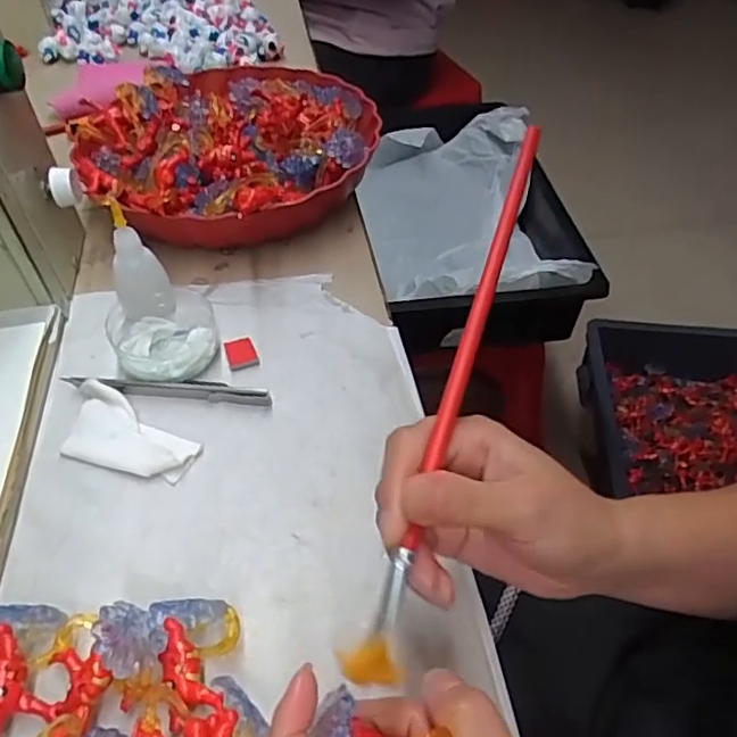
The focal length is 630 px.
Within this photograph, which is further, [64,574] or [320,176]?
[320,176]

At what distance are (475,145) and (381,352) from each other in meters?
0.61

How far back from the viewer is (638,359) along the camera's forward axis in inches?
44.05

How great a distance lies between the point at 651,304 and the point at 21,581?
181.0 centimetres

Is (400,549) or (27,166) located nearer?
(400,549)

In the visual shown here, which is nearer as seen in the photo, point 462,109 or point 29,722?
point 29,722

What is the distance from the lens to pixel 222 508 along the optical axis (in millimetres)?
338

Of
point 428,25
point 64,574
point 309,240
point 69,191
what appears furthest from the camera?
point 428,25

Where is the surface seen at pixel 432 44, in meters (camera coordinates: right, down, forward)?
(0.112, -0.564, 1.104)

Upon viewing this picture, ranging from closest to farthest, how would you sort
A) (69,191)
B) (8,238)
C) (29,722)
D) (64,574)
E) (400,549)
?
(400,549) < (29,722) < (64,574) < (8,238) < (69,191)

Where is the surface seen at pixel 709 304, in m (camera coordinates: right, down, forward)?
(0.996, -0.188, 1.854)

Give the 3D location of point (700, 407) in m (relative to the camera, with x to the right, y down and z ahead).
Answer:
(0.547, 0.065, 1.045)

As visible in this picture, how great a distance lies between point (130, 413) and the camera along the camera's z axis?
1.230ft

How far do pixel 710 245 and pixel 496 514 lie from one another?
182.2cm

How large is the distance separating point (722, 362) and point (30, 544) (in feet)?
3.68

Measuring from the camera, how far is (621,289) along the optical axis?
1.75m

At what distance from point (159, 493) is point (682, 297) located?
72.05 inches

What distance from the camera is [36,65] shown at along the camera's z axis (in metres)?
0.73

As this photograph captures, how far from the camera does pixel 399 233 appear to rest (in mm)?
952

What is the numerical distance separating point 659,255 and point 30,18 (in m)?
1.55

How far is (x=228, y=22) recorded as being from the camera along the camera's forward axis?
0.76m

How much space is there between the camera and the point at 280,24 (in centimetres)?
88.0

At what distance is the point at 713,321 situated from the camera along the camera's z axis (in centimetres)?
188.2
